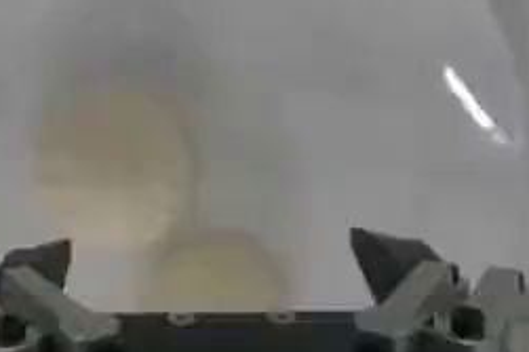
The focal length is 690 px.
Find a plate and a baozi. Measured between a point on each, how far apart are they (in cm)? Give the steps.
Plate: at (346, 28), depth ≈ 35.4 cm
Baozi: at (218, 277), depth ≈ 35.4 cm
Difference in the image plane ≈ 14.4 cm
Depth difference = 35.4 − 35.4 = 0.0 cm
Straight-line distance = √(difference in the image plane² + depth difference²) = √(14.4² + 0.0²) = 14.4 cm
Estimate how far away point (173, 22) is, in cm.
34.3
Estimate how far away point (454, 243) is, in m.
0.367
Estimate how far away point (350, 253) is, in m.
0.364
